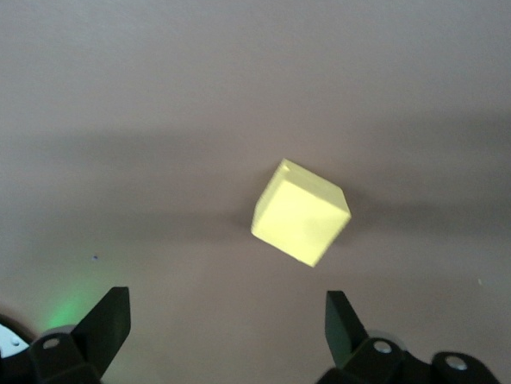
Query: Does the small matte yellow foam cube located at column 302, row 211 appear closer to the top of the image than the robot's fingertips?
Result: Yes.
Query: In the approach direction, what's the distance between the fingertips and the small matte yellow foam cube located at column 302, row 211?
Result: The small matte yellow foam cube located at column 302, row 211 is 11.1 centimeters ahead.
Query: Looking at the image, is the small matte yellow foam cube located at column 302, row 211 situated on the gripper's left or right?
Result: Right, that's it.
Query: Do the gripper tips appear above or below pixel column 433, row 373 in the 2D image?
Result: In the 2D image, the gripper tips are above pixel column 433, row 373.
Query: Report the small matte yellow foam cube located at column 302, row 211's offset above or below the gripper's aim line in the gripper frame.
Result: Offset is 2.7 centimeters up.
